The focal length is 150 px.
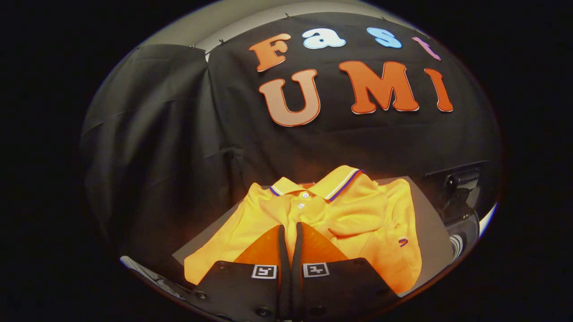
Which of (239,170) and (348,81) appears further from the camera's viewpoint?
(239,170)

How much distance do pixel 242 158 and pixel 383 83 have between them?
987mm

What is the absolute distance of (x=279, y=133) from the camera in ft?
2.619

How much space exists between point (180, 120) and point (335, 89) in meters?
0.878

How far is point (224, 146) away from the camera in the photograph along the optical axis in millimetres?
888

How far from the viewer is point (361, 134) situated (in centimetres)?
64.1

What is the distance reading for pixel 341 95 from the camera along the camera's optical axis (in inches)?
24.06

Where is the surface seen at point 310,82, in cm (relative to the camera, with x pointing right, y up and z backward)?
(10.3, 50.1, -64.2)

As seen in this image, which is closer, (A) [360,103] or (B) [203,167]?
(A) [360,103]

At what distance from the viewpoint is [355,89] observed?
1.883ft

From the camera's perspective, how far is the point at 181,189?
2.089 feet

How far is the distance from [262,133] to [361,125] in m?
0.556

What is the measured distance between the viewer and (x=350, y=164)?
71.3 cm

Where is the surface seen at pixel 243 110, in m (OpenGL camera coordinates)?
(-0.296, 0.410, -0.830)

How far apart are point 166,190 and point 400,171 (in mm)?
1244

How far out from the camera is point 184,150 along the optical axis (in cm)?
66.9
